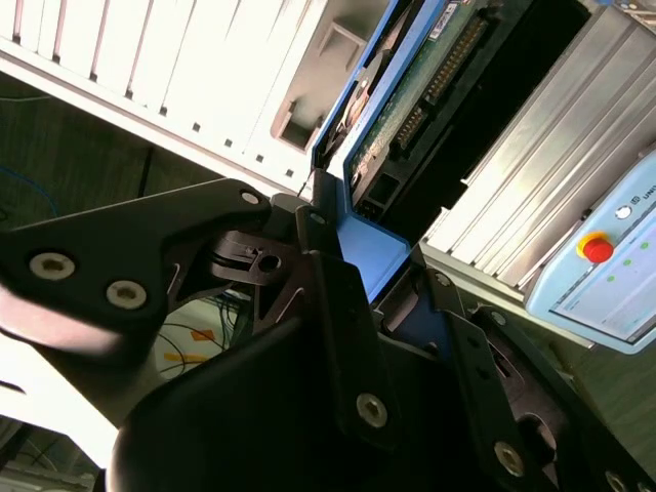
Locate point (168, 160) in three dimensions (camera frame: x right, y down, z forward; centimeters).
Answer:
(-52.8, -27.9, 134.9)

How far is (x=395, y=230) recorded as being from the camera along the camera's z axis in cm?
13.8

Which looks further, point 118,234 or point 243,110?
point 243,110

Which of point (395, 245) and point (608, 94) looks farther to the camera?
point (608, 94)

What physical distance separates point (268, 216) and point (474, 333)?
63 millimetres

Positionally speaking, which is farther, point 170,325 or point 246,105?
point 170,325

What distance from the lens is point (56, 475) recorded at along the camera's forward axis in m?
0.913

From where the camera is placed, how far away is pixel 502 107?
114 millimetres

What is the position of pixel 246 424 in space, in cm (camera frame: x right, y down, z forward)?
(-1.2, 2.8, 6.1)

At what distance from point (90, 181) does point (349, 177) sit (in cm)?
150.8

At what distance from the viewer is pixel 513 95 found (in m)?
0.112

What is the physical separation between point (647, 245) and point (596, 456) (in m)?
0.528

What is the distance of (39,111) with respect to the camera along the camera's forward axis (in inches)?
50.36

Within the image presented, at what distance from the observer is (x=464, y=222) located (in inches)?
20.59

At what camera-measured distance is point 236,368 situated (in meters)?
0.069

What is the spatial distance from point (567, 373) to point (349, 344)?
6.228 feet

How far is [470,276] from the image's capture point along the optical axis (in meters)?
0.567

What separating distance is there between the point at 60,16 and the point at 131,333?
48.8 cm

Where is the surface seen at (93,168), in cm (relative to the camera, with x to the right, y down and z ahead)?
(-79.6, -25.7, 137.5)

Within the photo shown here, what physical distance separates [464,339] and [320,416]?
0.156 feet

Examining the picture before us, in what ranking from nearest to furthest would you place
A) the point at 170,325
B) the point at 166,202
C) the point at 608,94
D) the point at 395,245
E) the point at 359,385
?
the point at 359,385 → the point at 166,202 → the point at 395,245 → the point at 608,94 → the point at 170,325

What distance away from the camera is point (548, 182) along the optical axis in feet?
1.612

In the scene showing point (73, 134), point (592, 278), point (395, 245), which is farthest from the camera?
point (73, 134)
